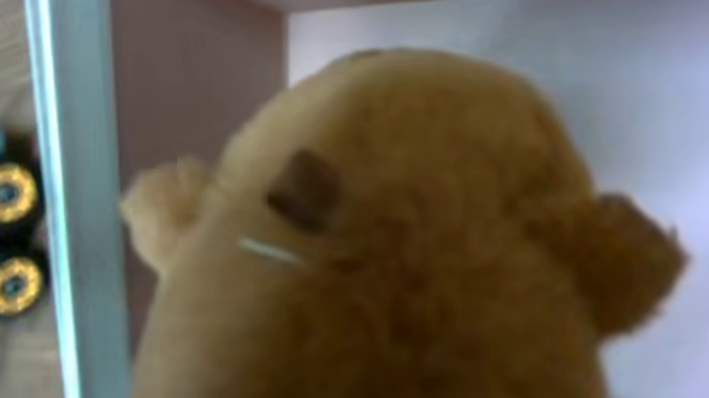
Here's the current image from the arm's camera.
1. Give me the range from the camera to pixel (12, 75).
Approximately 21.1 cm.
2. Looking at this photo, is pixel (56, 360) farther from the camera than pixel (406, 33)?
yep
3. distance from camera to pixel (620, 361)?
The depth is 14.3 cm.
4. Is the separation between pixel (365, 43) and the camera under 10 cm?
nope
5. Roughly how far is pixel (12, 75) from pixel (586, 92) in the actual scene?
Looks like 24.2 cm.
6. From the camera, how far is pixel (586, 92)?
Its depth is about 13.5 cm.
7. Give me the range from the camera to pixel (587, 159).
Maybe 13.7 cm.
